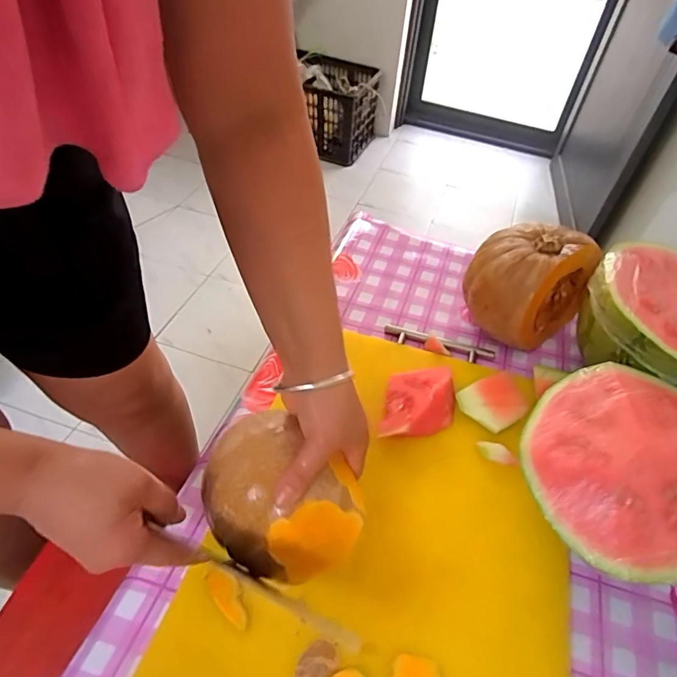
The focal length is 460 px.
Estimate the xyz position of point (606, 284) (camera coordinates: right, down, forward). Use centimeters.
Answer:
(29.6, -5.9, 49.2)

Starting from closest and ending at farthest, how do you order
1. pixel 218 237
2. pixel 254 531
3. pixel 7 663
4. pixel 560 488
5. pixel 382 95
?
1. pixel 254 531
2. pixel 560 488
3. pixel 7 663
4. pixel 218 237
5. pixel 382 95

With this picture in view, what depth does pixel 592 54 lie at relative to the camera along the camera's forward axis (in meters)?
1.841

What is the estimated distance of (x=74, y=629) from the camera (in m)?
0.619

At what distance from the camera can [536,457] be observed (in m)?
0.428

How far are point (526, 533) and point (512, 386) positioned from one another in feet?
0.580

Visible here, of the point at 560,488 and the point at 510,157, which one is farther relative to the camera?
the point at 510,157

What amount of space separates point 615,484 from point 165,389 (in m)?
0.577

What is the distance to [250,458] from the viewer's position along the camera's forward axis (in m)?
0.380

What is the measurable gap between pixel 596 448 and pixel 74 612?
2.225 ft

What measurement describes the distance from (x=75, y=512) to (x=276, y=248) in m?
0.230

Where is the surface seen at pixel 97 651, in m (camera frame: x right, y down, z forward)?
(-0.195, 0.255, 0.388)

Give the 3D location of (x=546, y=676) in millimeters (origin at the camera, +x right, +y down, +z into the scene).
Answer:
(173, 281, 372)

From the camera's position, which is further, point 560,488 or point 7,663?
point 7,663

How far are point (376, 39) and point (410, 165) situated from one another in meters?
0.529

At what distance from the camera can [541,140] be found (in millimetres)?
2172

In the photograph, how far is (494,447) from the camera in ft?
1.628

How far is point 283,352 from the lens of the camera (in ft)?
1.260

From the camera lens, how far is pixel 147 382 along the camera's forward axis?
0.655m

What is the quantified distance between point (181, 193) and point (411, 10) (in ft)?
4.118

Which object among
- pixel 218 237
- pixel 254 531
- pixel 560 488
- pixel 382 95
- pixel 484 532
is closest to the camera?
pixel 254 531

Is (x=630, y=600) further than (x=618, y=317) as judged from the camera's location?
No

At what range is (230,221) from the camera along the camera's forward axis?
1.282 feet
